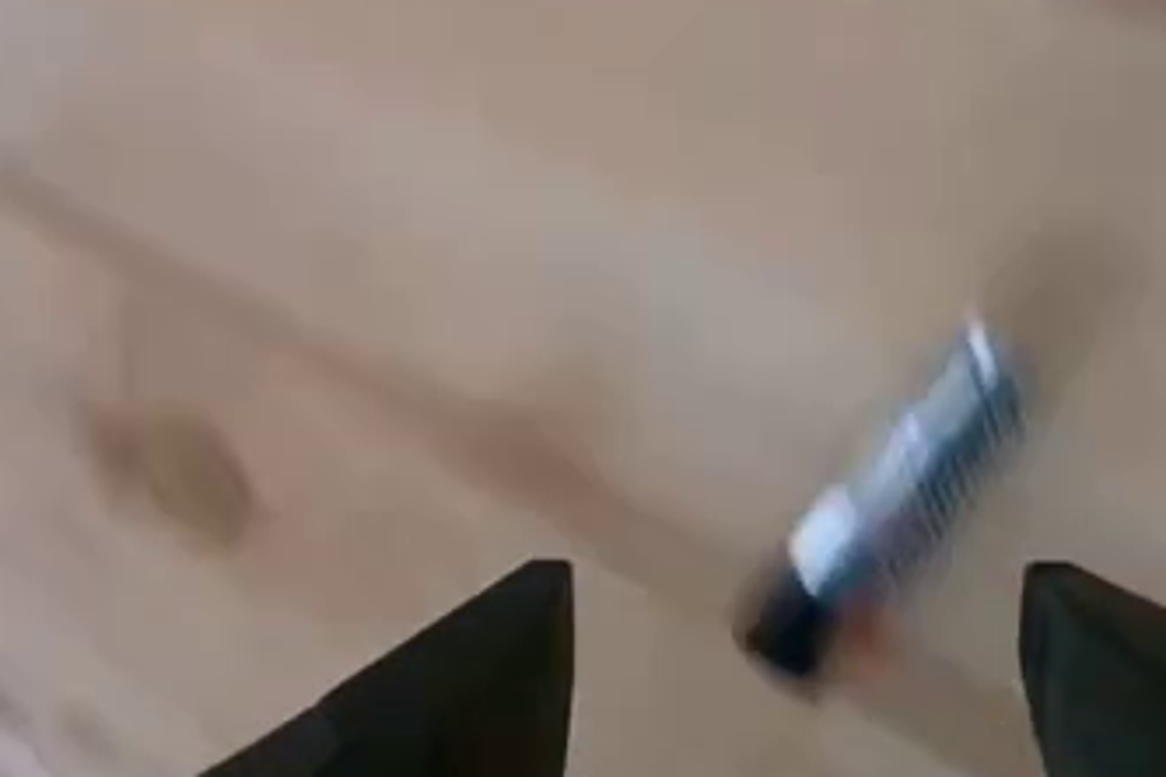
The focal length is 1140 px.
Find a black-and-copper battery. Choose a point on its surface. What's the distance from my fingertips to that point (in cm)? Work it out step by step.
Where the fingertips would meet: pixel (816, 620), depth: about 11.0 cm
Black-and-copper battery: pixel (870, 533), depth: about 14.7 cm
Ahead = object depth - fingertip depth = 14.7 - 11.0 = 3.7 cm
Right of the fingertips: about 1.0 cm
Down from the fingertips: about -0.5 cm
Total distance = sqrt(ahead^2 + right^2 + down^2) = sqrt(3.7^2 + 1.0^2 + (-0.5)^2) = 3.9 cm
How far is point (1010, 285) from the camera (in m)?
0.14
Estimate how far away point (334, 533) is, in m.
0.17
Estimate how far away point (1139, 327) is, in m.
0.14
